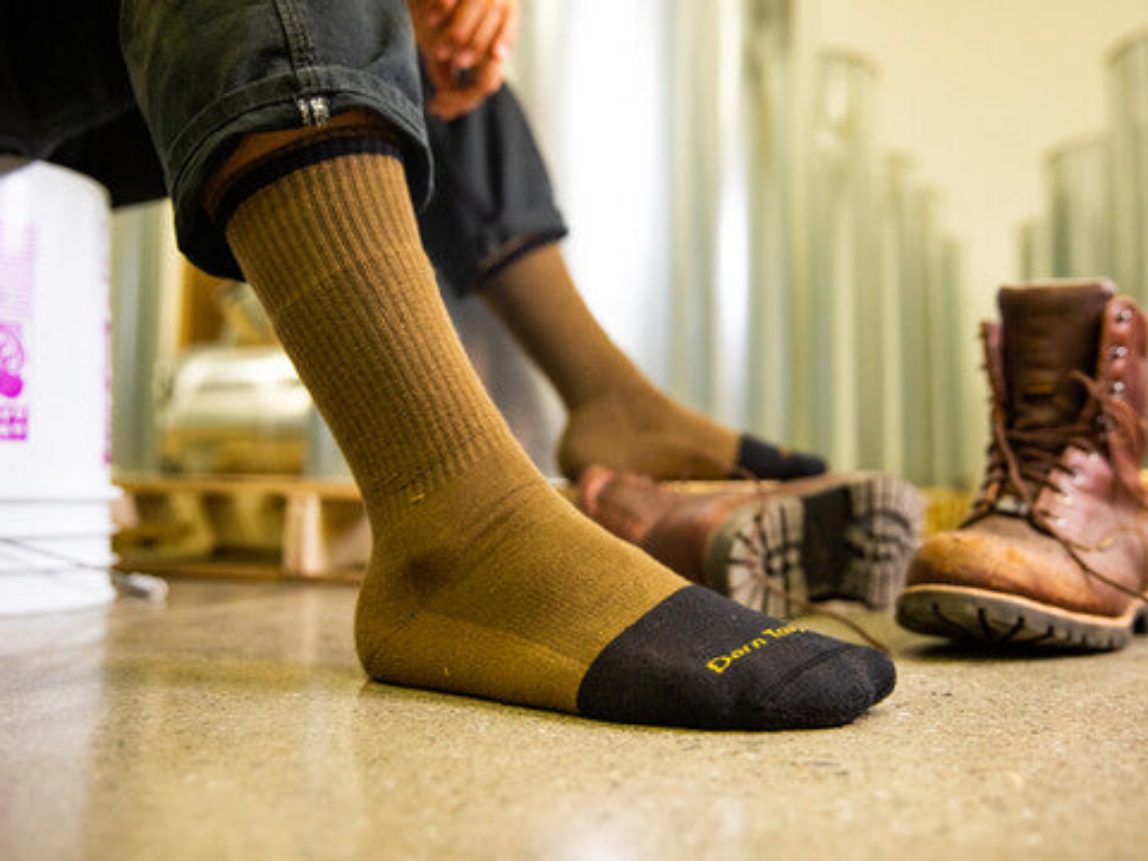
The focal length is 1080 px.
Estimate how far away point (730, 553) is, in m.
0.810
